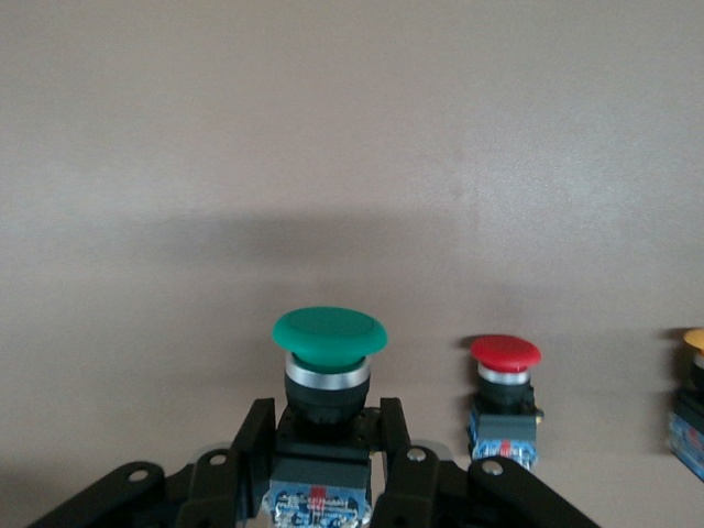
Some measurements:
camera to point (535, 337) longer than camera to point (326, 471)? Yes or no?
yes
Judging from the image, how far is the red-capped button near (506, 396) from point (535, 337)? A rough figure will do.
roughly 4 centimetres
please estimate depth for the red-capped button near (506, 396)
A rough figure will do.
roughly 23 centimetres
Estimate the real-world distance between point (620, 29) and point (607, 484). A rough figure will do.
roughly 27 centimetres
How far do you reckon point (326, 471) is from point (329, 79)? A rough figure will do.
roughly 21 centimetres
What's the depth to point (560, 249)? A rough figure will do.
roughly 25 centimetres
